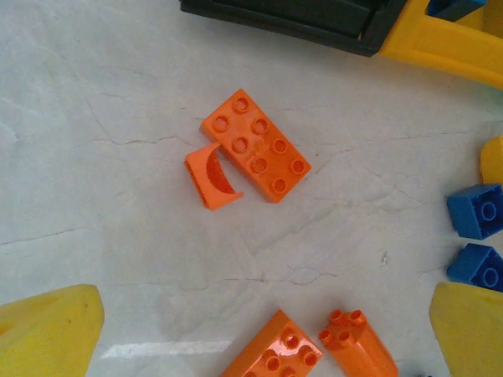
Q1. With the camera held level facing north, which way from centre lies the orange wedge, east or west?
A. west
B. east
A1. B

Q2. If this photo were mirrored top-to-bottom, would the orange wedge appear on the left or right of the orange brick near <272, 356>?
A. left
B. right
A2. B

